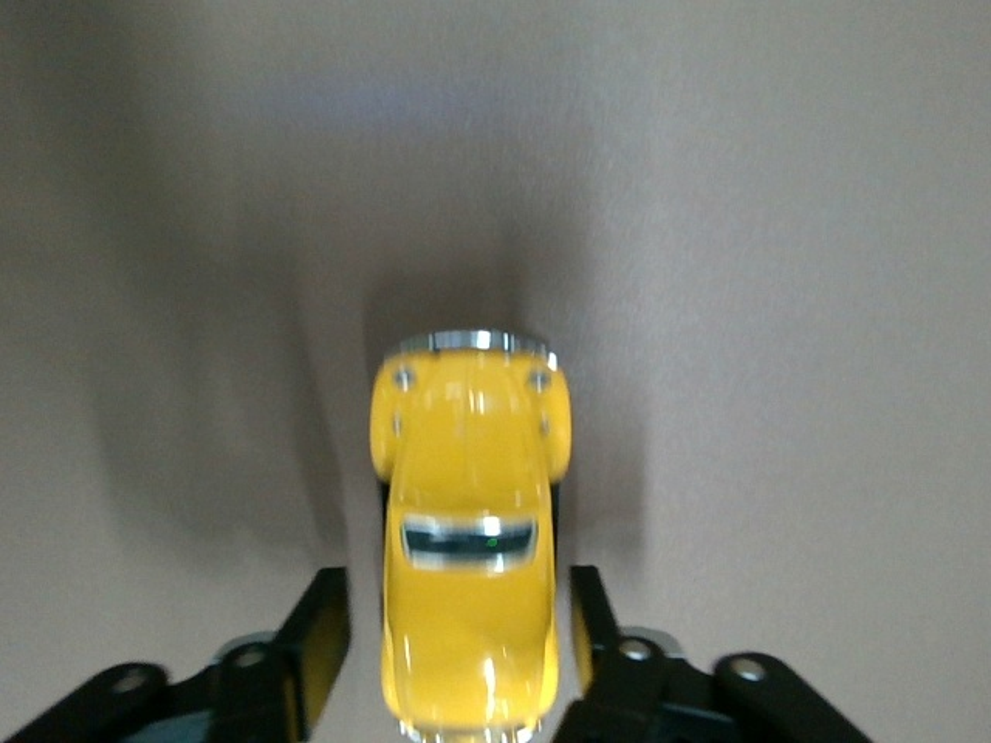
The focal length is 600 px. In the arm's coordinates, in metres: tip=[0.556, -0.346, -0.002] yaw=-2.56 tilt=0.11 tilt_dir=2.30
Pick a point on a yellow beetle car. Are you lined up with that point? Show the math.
Yellow beetle car: pixel (469, 403)
Going straight down, the gripper lands at: (459, 591)
Gap right in the picture ~ 0.004 m
Gap up in the picture ~ 0.059 m
Picture right, in the arm's axes = (cos(yaw), sin(yaw)) = (cos(-2.56), sin(-2.56)) = (-0.836, -0.549)
Picture up, in the arm's axes = (-sin(yaw), cos(yaw)) = (0.549, -0.836)
Move = gap right * picture right + gap up * picture up = 0.004 * (-0.836, -0.549) + 0.059 * (0.549, -0.836) = (0.029, -0.052) m
New position = tip + move = (0.556, -0.346) + (0.029, -0.052) = (0.585, -0.398) m
Distance to move = sqrt(0.029**2 + (-0.052)**2) = 0.060 m
Lined up (within 0.02 m)? 0.060 >= 0.02, so no
